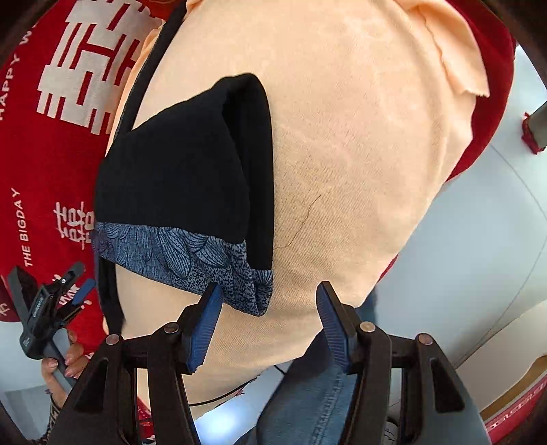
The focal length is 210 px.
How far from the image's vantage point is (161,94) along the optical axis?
0.677ft

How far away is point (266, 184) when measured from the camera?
0.13 metres

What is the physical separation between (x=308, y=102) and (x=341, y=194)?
0.07 meters

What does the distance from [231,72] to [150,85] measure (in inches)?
7.58

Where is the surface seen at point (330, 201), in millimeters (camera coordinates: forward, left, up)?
(130, -40, 20)

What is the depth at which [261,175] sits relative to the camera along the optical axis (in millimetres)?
132

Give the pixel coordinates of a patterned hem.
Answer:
(205, 264)

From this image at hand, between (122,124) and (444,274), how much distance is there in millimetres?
870

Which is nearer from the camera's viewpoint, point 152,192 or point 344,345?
point 344,345

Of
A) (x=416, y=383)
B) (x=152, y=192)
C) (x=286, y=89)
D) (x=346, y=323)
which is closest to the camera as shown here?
(x=416, y=383)

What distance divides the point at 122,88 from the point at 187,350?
1.610 ft

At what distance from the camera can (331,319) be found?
3.63 inches

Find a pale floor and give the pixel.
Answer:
(479, 240)

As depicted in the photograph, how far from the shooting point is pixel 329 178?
128 mm

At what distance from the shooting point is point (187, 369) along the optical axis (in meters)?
0.06

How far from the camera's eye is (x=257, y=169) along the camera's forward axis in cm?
13.2

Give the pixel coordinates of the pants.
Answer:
(184, 171)

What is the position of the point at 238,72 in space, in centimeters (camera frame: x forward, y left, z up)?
(14.3, 2.6, 14.0)

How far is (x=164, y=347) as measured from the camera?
0.06 meters

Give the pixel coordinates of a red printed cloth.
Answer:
(44, 136)

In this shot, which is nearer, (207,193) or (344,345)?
(344,345)
